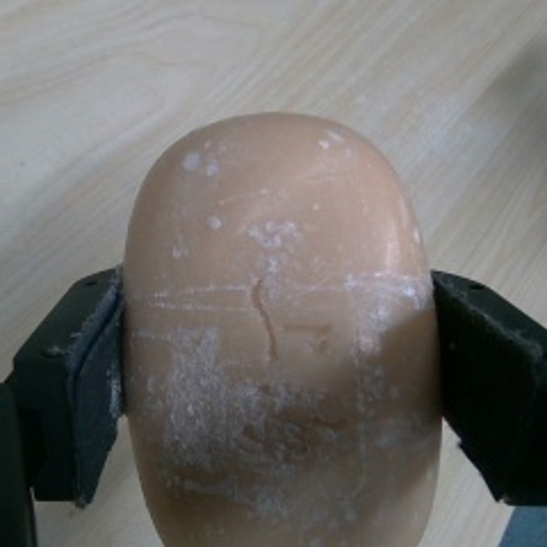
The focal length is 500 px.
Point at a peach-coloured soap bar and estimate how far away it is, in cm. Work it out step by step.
Pixel: (283, 404)
Edge pixels: (127, 334), (435, 327)
Size in the image = √((435 − 127)² + (334 − 327)²) = 308 px
Actual size ≈ 5.2 cm
Depth = focal length × actual size / size in the image = 500 × 5.2 / 308 = 8.4 cm
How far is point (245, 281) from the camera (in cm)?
7.9
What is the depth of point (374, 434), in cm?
7.8
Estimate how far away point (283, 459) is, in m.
0.08
